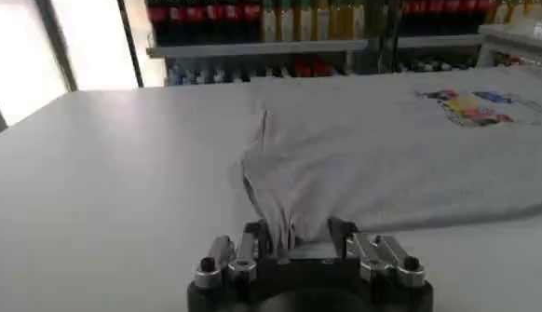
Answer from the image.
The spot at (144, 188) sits 28.2 cm from the camera.
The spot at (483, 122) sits 38.4 cm from the camera.
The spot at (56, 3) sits 169.3 cm from the camera.
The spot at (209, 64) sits 146.1 cm from the camera.
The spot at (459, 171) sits 28.9 cm from the camera.
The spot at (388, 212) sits 24.1 cm from the camera.
